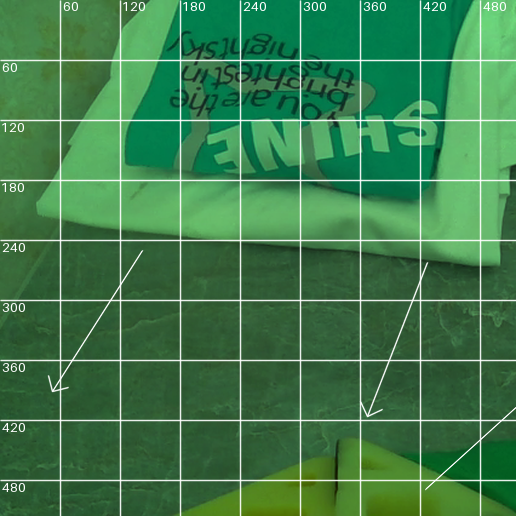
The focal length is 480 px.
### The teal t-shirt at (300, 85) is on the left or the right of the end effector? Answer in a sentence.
I'm going with left.

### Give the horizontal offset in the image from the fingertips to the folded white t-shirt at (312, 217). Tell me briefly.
Roughly 0.6 inches to the left.

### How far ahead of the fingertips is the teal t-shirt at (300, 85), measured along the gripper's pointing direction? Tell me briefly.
10.0 inches from the fingertips.

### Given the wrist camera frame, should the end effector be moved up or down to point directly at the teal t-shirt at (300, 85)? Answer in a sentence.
The gripper should go up.

